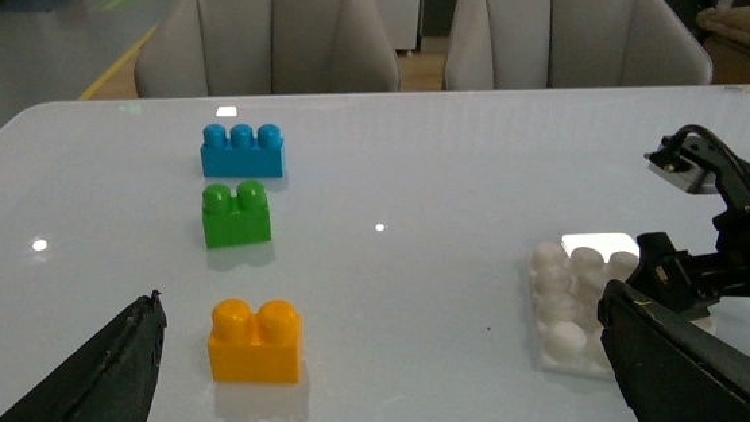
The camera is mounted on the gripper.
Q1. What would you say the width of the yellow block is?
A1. ~6.4 centimetres

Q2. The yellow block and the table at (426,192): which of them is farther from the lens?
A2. the table

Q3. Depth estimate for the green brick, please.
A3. ~51.2 centimetres

